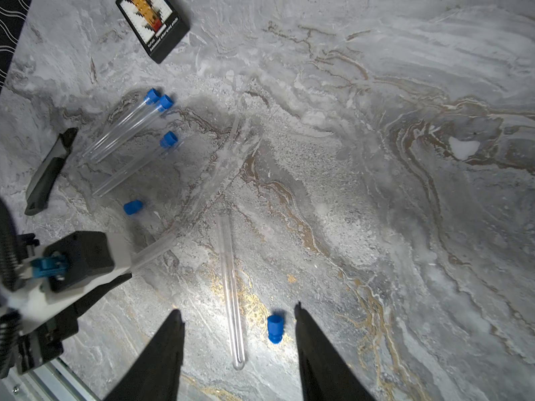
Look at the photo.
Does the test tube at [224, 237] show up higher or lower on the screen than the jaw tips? higher
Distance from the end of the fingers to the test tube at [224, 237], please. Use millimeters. 168 millimeters
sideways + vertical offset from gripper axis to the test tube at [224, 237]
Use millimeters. left by 23 millimeters, then down by 68 millimeters
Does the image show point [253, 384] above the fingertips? nope
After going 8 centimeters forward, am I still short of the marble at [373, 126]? yep
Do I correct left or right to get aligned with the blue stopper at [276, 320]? right
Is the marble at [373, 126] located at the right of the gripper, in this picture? yep
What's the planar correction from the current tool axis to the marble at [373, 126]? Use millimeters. right by 129 millimeters, then up by 47 millimeters
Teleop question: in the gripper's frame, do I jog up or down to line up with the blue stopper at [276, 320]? down
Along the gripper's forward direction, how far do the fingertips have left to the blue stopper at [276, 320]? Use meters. 0.08 meters
